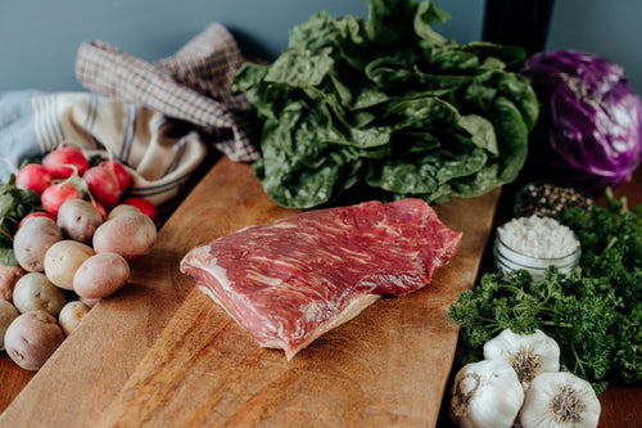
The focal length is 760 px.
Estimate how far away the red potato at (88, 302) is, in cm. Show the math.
Edge pixels: (78, 299), (100, 301)
Actual size: about 1.9 cm
Size in the image = sqrt((100 - 78)^2 + (301 - 299)^2) = 22 px
Distance from the camera = focal length * actual size / size in the image = 760 * 1.9 / 22 = 65.6 cm
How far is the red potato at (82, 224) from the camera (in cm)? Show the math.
Edge pixels: (60, 206), (96, 229)
Actual size: about 3.9 cm
Size in the image = sqrt((96 - 60)^2 + (229 - 206)^2) = 43 px
Distance from the camera = focal length * actual size / size in the image = 760 * 3.9 / 43 = 68.9 cm
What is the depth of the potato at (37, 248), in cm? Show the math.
Edge pixels: (51, 219), (22, 268)
Actual size: about 5.0 cm
Size in the image = sqrt((51 - 22)^2 + (268 - 219)^2) = 57 px
Distance from the camera = focal length * actual size / size in the image = 760 * 5.0 / 57 = 66.7 cm
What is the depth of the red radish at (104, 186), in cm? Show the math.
Edge pixels: (93, 166), (114, 206)
Actual size: about 4.4 cm
Size in the image = sqrt((114 - 93)^2 + (206 - 166)^2) = 45 px
Distance from the camera = focal length * actual size / size in the image = 760 * 4.4 / 45 = 74.3 cm
